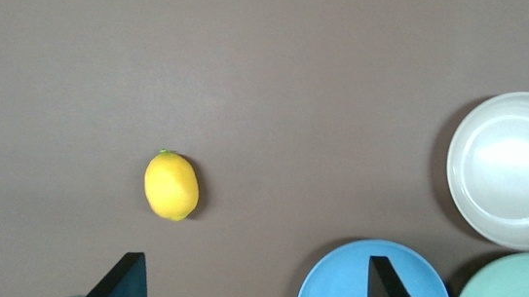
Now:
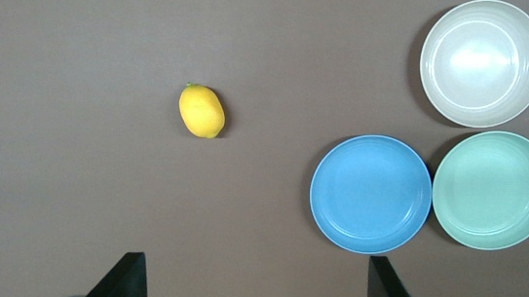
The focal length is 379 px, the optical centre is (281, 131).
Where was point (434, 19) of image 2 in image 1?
[467, 109]
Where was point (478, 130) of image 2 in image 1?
[515, 250]
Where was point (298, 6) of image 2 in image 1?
[307, 74]
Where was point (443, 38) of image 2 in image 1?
[477, 132]
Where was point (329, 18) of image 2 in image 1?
[343, 92]
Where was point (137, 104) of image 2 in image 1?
[100, 166]
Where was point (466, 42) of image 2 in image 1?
[504, 140]
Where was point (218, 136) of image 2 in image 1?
[188, 218]
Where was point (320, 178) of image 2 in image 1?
[310, 287]
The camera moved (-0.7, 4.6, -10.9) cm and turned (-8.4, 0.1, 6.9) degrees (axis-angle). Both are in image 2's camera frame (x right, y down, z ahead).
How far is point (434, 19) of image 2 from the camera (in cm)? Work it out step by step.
Match in image 1: (467, 109)
Lens distortion: small
Corrected for the turn = (467, 109) rotated by (8.4, -0.1, -6.9) degrees = (463, 30)
Parallax in x = 463 - 434 = 29 px
Pixels from centre = 463 - 281 = 182 px
Depth = (focal length · move right - pixels from centre · move ahead) / parallax = (379 · (-0.7) - 182 · (-10.9)) / 29 = (-265.3 - (-1983.8)) / 29 = 1718.5 / 29 = 59.3 cm
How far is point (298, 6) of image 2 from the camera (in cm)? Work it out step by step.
Match in image 1: (307, 74)
Lens distortion: small
Corrected for the turn = (307, 74) rotated by (8.4, -0.1, -6.9) degrees = (297, 13)
Parallax in y = 13 - 6 = 7 px, too small to triangulate
Depth by eye ≈ 60.4 cm
